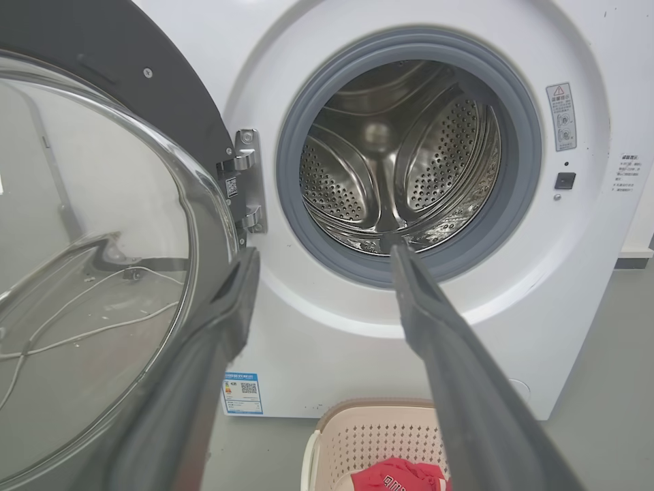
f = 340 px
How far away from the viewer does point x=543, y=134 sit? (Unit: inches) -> Around 16.0 in.
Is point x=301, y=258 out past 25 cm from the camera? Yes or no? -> Yes.
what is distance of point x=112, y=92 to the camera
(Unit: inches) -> Around 10.0 in.
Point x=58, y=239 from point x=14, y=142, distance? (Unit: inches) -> Around 2.8 in.
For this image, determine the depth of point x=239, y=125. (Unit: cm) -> Around 42.2 cm.
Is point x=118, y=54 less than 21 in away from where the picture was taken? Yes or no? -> Yes.
